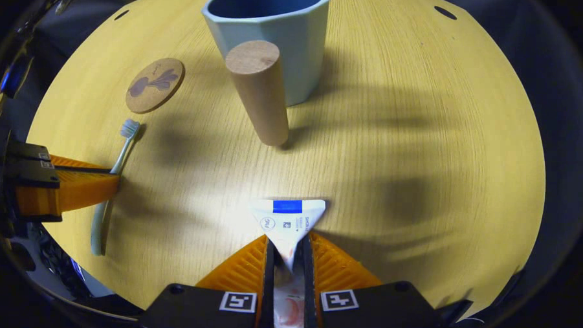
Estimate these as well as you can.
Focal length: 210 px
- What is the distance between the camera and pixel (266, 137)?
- 12.0 centimeters
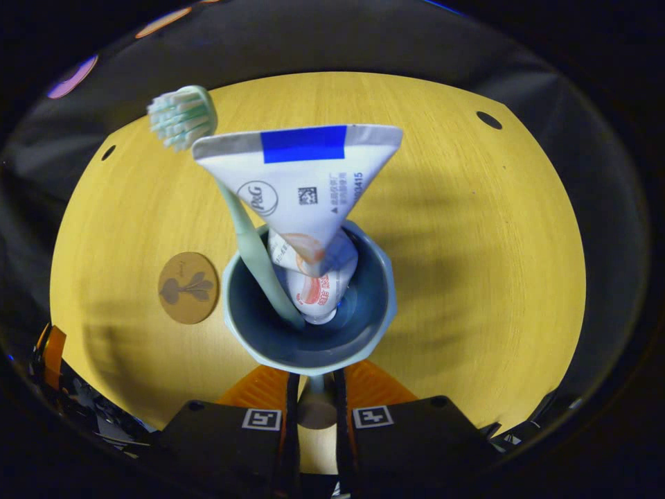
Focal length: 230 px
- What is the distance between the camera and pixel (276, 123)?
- 23.2 centimeters
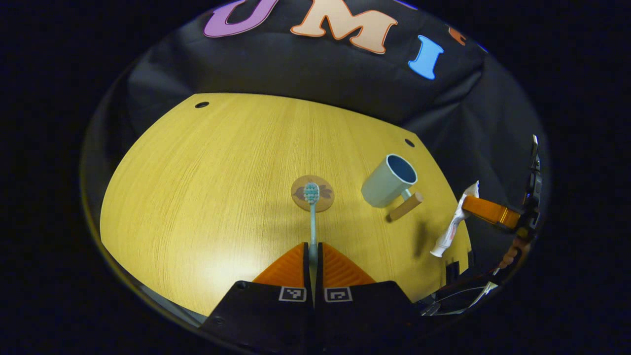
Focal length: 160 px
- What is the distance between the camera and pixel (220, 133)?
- 33.2 centimeters
